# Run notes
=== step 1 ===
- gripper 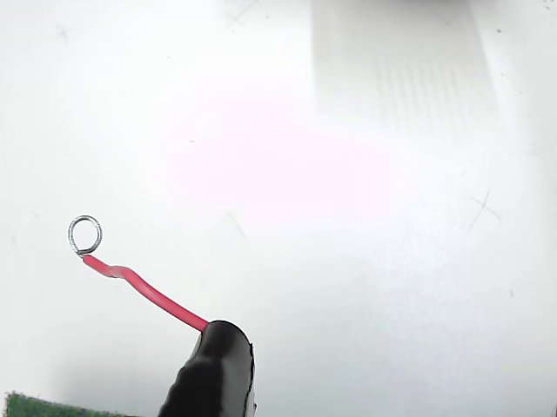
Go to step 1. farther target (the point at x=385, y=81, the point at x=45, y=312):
point at x=385, y=81
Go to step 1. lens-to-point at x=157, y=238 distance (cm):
25
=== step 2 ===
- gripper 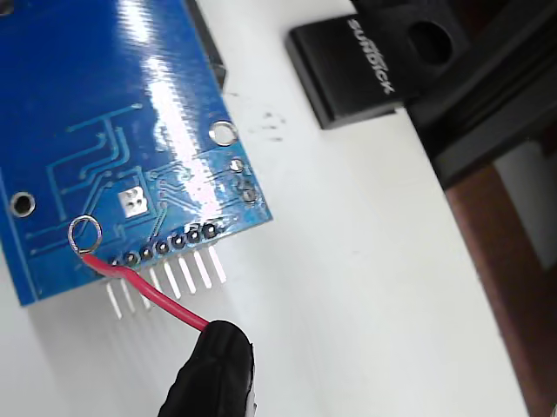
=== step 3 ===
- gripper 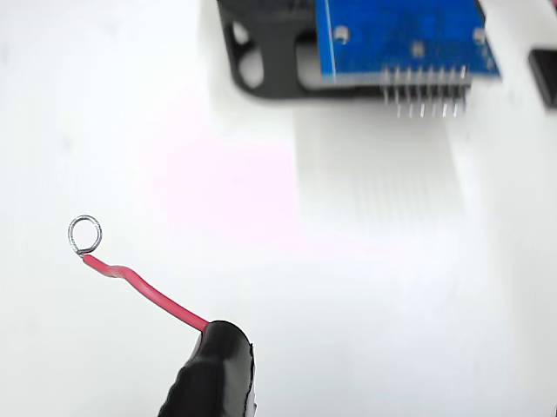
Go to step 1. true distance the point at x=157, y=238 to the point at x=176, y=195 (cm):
2
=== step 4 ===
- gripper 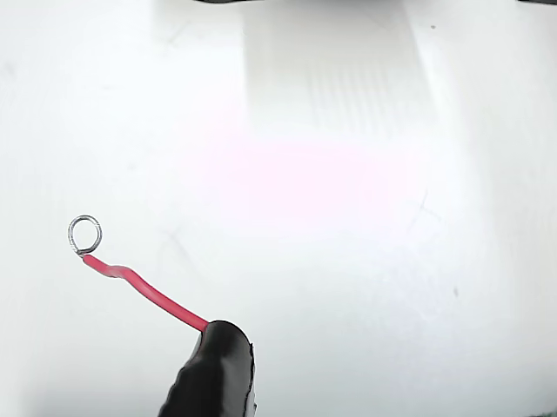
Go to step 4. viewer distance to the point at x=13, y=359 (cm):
23
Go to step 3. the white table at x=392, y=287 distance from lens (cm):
29
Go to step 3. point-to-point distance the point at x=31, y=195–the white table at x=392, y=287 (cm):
21
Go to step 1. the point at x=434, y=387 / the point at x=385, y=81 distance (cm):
15
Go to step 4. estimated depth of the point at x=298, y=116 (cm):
28
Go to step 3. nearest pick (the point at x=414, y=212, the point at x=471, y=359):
point at x=471, y=359
